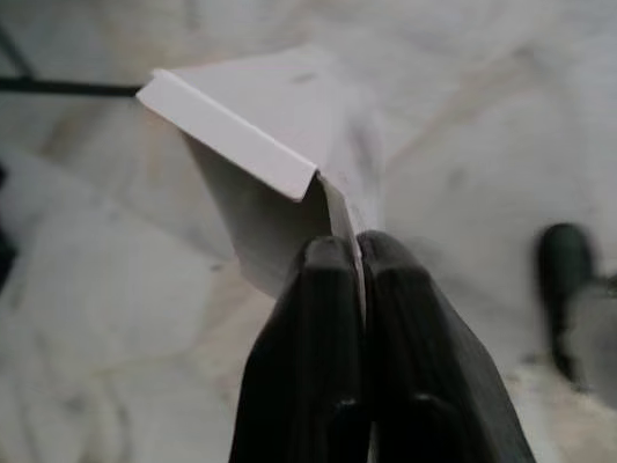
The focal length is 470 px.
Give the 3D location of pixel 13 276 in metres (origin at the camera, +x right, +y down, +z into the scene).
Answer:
(-0.576, 0.087, 0.923)

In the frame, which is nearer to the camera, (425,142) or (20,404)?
(425,142)

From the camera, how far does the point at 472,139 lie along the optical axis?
61.7 cm

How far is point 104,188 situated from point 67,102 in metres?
0.18

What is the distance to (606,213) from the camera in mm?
569

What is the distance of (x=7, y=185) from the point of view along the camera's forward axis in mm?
923

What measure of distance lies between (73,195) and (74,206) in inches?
0.85

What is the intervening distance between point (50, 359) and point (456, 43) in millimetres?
889

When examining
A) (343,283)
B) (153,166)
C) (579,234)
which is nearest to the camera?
(343,283)

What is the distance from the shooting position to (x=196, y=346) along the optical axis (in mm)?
809

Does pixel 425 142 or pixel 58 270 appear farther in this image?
pixel 58 270

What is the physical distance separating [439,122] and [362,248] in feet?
1.92

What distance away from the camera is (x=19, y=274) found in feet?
3.01

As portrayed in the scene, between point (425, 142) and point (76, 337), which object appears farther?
point (76, 337)

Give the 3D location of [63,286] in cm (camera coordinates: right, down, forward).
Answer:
(-45.8, 10.2, 88.4)

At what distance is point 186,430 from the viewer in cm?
81.8

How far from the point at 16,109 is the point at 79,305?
0.40 meters

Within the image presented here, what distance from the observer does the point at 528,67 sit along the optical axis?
59.2 centimetres

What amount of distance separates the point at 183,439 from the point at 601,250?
71.1 centimetres

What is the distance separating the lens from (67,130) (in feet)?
2.87

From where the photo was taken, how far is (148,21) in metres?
0.82

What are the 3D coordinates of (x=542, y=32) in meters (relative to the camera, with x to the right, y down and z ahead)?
(0.299, -0.254, 0.586)

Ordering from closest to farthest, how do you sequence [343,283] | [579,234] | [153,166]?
[343,283]
[579,234]
[153,166]
